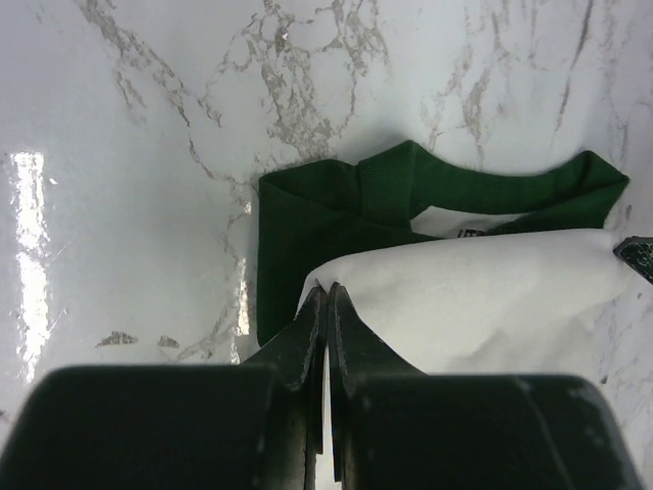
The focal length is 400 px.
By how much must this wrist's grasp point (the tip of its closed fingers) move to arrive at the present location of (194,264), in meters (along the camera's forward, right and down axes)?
(0.021, -0.057, -0.011)

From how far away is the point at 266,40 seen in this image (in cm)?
15.8

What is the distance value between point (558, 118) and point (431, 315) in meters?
0.155

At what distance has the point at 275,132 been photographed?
170 mm

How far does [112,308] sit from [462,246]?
159 millimetres

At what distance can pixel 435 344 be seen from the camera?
202 mm

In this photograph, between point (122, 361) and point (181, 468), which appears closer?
point (181, 468)

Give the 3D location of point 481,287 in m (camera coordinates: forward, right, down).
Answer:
(0.201, 0.075, 0.020)

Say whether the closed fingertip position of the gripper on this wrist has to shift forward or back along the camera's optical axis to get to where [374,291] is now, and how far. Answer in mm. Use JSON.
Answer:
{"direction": "forward", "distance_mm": 19}

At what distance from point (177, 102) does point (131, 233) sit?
0.175 feet

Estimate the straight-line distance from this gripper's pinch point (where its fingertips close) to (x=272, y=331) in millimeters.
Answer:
54

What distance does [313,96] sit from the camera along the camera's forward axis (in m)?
0.173

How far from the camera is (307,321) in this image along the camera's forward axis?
0.106 metres

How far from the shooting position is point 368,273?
0.540 ft

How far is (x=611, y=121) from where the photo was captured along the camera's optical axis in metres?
0.269

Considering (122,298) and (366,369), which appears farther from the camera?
(122,298)

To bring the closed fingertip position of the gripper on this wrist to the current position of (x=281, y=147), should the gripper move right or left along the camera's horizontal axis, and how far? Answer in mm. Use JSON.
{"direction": "left", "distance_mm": 20}

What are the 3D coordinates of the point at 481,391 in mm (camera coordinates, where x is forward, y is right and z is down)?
(33, 12, 12)

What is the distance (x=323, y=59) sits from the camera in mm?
170

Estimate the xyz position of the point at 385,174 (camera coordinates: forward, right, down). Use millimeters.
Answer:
(185, 24, -34)

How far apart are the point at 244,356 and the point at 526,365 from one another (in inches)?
7.00

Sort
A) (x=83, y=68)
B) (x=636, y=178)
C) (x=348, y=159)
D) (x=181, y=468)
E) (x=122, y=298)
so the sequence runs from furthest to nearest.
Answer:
1. (x=636, y=178)
2. (x=348, y=159)
3. (x=122, y=298)
4. (x=83, y=68)
5. (x=181, y=468)

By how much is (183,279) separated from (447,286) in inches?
4.70

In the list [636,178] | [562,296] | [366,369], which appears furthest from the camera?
[636,178]

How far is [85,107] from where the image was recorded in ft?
0.452

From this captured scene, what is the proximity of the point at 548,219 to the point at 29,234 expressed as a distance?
267mm
